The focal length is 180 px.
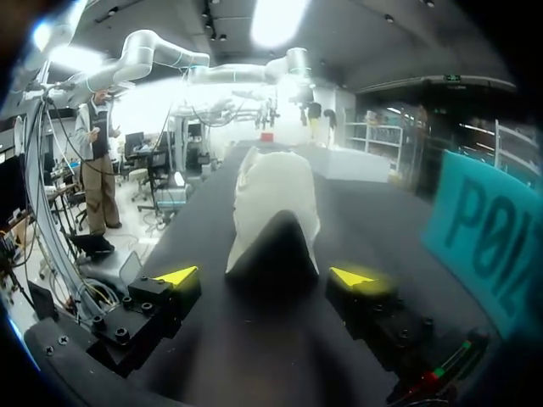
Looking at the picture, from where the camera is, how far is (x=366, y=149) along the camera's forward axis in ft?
12.658

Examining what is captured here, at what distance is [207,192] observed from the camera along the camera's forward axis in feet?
1.339

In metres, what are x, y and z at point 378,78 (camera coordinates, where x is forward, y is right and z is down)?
(2.948, 2.816, -3.177)

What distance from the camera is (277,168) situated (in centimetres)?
12.7

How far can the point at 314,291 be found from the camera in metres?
0.153

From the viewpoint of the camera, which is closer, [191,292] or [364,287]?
[364,287]

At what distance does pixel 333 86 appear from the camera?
422.0 centimetres

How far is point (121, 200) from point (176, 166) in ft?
4.413

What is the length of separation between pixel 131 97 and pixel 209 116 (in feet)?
12.880

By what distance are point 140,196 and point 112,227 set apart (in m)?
1.071

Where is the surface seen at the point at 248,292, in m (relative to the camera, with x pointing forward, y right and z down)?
(0.152, -0.017, 0.080)

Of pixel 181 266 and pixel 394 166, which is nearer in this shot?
pixel 181 266

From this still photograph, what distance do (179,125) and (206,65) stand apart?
4.886 ft

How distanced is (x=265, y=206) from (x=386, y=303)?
10.4 centimetres

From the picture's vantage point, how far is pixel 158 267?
16.8cm

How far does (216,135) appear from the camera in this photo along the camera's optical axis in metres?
4.163

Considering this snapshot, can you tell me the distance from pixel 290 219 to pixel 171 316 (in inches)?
3.98

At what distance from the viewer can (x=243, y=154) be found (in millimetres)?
1115

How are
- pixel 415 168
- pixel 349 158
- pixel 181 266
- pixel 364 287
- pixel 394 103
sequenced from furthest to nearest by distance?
pixel 394 103
pixel 415 168
pixel 349 158
pixel 181 266
pixel 364 287

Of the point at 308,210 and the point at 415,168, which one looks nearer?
the point at 308,210

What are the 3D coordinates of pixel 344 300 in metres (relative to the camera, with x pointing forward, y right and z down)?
(0.078, 0.041, 0.050)

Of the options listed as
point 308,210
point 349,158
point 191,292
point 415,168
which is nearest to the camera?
point 191,292

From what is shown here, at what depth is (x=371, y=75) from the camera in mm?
3080
